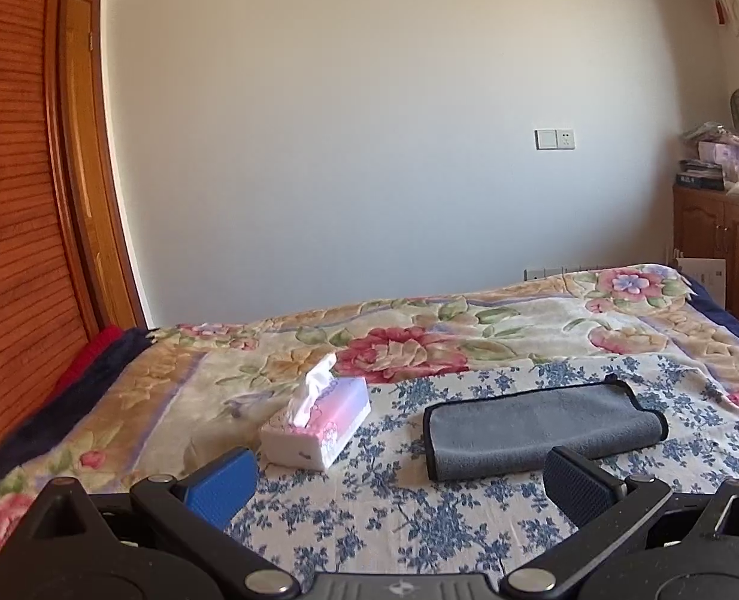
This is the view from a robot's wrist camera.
Q1. Need depth of the floral blanket at pixel (609, 322) from the camera. I need it in cm. A rough figure will do. Spell it out.
A1. Seventy-nine centimetres

Q2. distance from camera to the grey towel at pixel (537, 427)? I need it in cm. A rough figure will do. Spell it out.
A2. Forty-eight centimetres

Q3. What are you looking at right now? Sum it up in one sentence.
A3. I'm looking at a bed with floral covers in a bedroom, with my gripper's open jaws in front of it.

Q4. Depth to the blue-flowered cloth at pixel (399, 508), please. I need it in cm. A rough figure will do. Spell it out.
A4. Forty centimetres

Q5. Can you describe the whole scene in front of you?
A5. I see a bedroom with a plain pale wall, orange-brown slatted wood on the left and a wooden cabinet with things piled on it on the right. The bed is covered with flowery fabrics, and a couple of household items are resting on top. The two jaws of my gripper reach in from the bottom of the view.

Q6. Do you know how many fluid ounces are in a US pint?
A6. There are 16 fluid ounces in a US pint.

Q7. Taking 300 centimetres as the threshold, is the spot at pixel (163, 218) beyond it from the camera?
A7. No

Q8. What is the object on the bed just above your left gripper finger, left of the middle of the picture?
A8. It's a pink and white pack of tissues with one tissue sticking out of the top.

